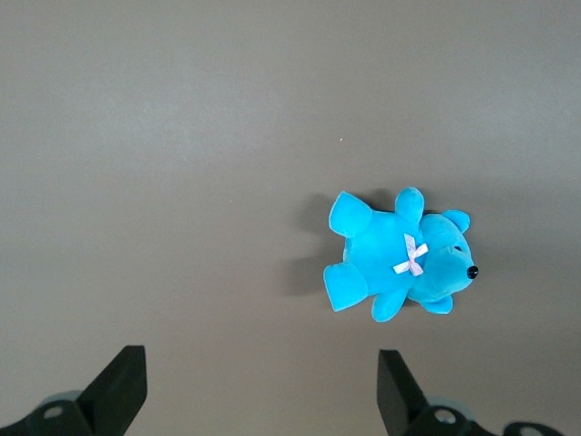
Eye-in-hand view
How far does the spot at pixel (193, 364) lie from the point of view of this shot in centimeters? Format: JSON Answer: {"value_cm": 59.0}
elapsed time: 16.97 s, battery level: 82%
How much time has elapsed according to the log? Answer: The elapsed time is 16.97 s.
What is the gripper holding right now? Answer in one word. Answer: Nothing
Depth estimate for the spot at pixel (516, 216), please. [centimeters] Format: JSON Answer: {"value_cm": 53.1}
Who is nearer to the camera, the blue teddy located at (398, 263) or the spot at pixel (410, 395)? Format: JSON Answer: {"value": "spot at pixel (410, 395)"}
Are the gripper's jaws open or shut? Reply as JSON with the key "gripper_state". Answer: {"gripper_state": "open"}
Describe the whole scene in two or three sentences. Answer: A bright blue teddy bear with a pale ribbon bow and a black nose lies on a plain grey-brown surface. Its head points to the right of the photo. Two dark gripper fingers reach in from the bottom edge, and the rest of the surface is mostly bare.
